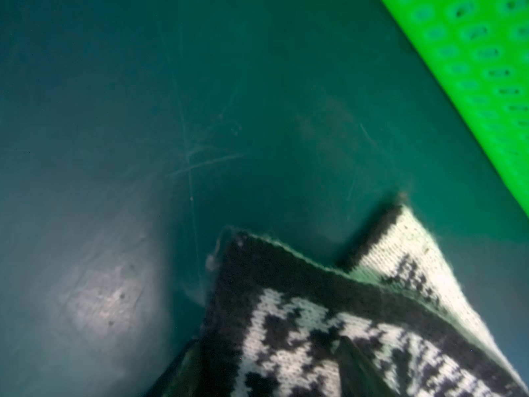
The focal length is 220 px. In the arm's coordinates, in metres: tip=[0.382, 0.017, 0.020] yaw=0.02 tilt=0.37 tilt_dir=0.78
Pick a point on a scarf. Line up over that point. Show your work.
Scarf: at (299, 326)
Spot straight below the gripper: (270, 333)
Error right in the picture ≈ 0.010 m
Error up in the picture ≈ 0.007 m
Picture right, in the arm's axes = (cos(yaw), sin(yaw)) = (cos(0.02), sin(0.02)) = (1.000, 0.020)
Picture up, in the arm's axes = (-sin(yaw), cos(yaw)) = (-0.020, 1.000)
Move = error right × picture right + error up × picture up = 0.010 × (1.000, 0.020) + 0.007 × (-0.020, 1.000) = (0.010, 0.007) m
New position = tip + move = (0.382, 0.017) + (0.010, 0.007) = (0.392, 0.024) m
Distance to move = √(0.010² + 0.007²) = 0.012 m
Already lined up (within 0.02 m)? 0.012 < 0.02, so yes
